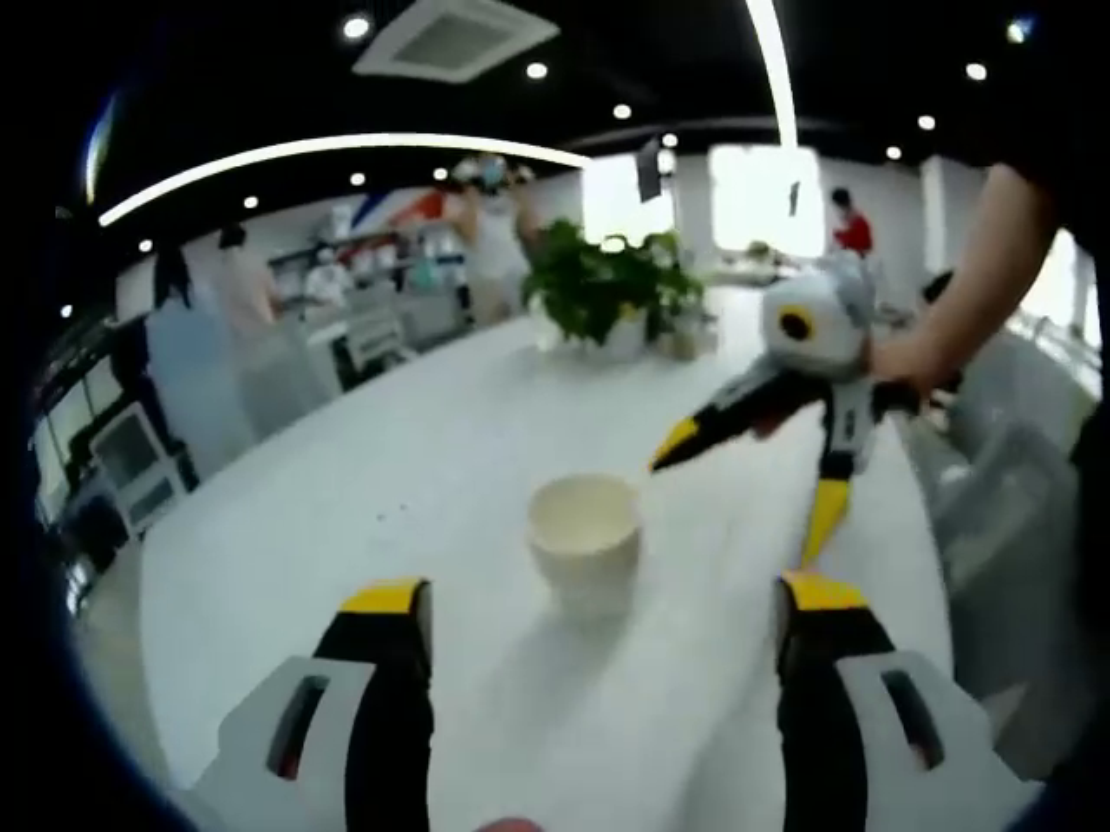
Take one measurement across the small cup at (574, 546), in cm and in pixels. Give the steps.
Actual span ≈ 6.2 cm
Endpoints: (531, 546), (639, 546)
Span in the image = 639 - 531 = 108 px
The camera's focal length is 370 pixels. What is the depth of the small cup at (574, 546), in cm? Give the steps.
Depth = focal length × actual span / span in the image = 370 × 6.2 / 108 = 21.2 cm
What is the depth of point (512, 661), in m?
0.23
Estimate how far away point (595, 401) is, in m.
0.62
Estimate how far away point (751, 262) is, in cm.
363.8
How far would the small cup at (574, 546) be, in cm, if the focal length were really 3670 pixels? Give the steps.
Depth = focal length × actual span / span in the image = 3670 × 6.2 / 108 = 210.7 cm
